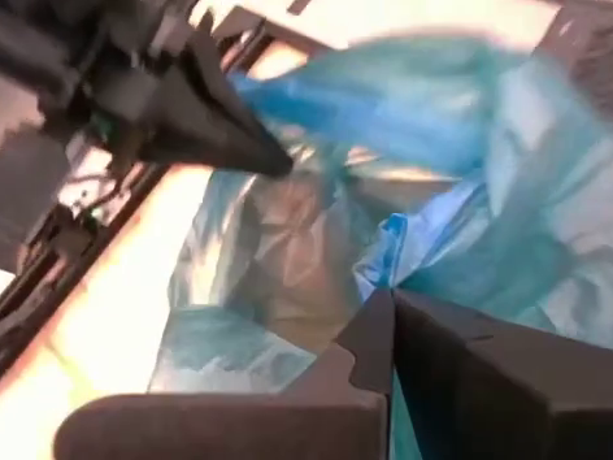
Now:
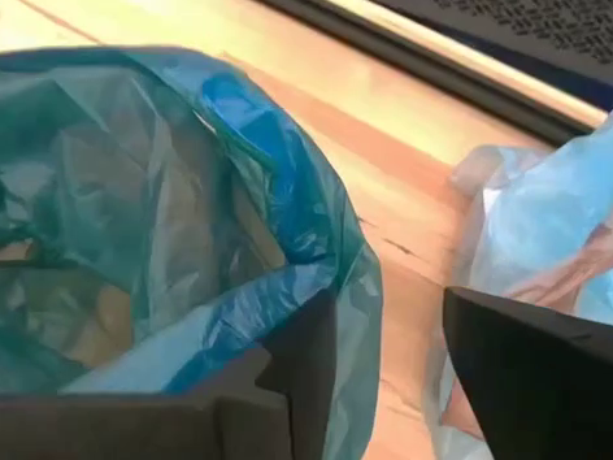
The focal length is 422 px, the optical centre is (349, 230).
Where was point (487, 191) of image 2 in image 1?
out of view
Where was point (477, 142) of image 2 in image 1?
out of view
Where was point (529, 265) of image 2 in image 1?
out of view
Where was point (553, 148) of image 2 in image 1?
out of view
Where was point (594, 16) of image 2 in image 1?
out of view
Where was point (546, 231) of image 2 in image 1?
out of view
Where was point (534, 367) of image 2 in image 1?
on the gripper
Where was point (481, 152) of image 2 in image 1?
out of view
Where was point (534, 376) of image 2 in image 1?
on the gripper
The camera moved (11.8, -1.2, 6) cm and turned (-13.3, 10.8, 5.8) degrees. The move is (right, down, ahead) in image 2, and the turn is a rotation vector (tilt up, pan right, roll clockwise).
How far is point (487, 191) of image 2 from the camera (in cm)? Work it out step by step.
In image 1: out of view, so can't triangulate
Depth by eye: about 27.6 cm
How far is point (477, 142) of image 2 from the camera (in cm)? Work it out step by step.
In image 1: out of view, so can't triangulate
Depth by eye: about 34.1 cm
